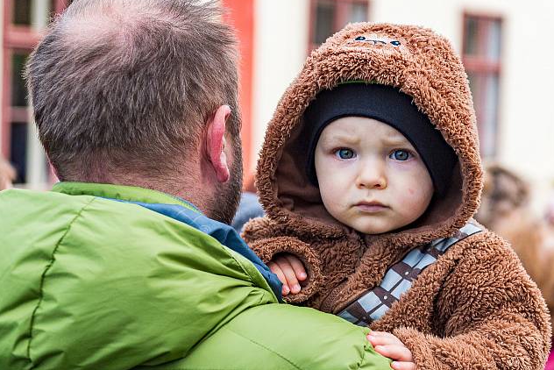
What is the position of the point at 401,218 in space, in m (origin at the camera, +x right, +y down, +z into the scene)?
(0.25, 0.07, 1.85)

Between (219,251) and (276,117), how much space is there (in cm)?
55

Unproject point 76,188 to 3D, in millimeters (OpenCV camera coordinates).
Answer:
(-331, 7, 1550)

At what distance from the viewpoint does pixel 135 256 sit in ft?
4.35

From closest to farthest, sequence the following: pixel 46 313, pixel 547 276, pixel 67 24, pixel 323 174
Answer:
pixel 46 313
pixel 67 24
pixel 323 174
pixel 547 276

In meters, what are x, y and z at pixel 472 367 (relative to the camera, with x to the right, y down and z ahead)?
(0.33, 0.31, 1.57)

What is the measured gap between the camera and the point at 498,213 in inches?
175

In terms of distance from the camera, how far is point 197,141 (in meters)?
1.62

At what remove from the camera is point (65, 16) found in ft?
5.38

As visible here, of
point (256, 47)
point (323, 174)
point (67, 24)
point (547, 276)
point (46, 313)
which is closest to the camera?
point (46, 313)

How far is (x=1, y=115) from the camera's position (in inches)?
385

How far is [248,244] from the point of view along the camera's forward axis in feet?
6.57

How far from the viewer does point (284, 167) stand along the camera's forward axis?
2.04 meters

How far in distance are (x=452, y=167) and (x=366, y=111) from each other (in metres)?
0.23

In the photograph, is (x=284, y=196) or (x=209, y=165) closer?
(x=209, y=165)

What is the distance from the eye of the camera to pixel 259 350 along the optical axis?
1386 mm

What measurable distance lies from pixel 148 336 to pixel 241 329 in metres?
0.15

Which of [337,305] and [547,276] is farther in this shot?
[547,276]

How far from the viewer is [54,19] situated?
1.71 meters

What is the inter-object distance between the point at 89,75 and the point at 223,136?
0.25 m

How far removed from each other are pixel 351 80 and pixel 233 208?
0.34 meters

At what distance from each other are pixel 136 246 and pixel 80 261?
0.27 feet
